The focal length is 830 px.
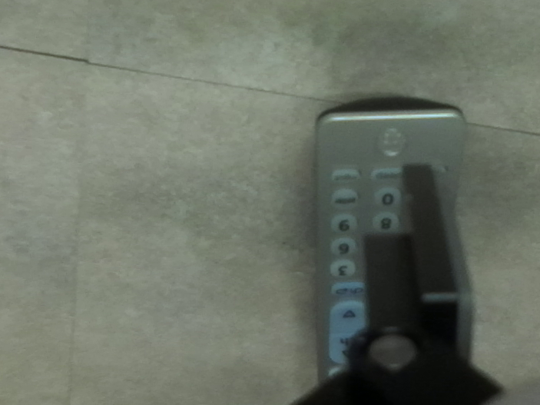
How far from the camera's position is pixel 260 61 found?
27.4 centimetres

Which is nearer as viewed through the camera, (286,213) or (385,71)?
(385,71)

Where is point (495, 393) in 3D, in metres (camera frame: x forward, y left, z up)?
(0.095, -0.027, -0.022)

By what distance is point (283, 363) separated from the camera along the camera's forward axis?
1.256 ft

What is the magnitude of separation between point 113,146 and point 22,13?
56 millimetres

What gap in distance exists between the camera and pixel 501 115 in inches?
11.36

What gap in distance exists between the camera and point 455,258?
11.7 centimetres

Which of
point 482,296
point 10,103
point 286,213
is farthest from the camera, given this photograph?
point 482,296

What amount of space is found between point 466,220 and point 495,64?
7.2cm

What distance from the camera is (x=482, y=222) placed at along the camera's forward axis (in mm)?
323

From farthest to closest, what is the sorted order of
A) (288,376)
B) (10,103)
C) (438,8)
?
1. (288,376)
2. (10,103)
3. (438,8)

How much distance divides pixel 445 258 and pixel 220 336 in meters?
0.263

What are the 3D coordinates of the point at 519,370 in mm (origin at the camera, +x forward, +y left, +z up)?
(388, -120, -81)

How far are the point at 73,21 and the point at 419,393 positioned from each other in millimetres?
201

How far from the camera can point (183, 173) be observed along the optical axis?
0.307 m

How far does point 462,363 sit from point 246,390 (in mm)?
304

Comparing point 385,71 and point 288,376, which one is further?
point 288,376

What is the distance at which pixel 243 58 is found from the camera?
0.897 feet

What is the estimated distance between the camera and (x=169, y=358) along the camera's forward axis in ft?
1.246

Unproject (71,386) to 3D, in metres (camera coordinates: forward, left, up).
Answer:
(0.394, 0.089, -0.084)

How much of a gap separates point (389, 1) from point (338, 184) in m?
0.062

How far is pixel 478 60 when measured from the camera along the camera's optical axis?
0.273 meters

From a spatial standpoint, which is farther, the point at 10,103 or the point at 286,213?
the point at 286,213
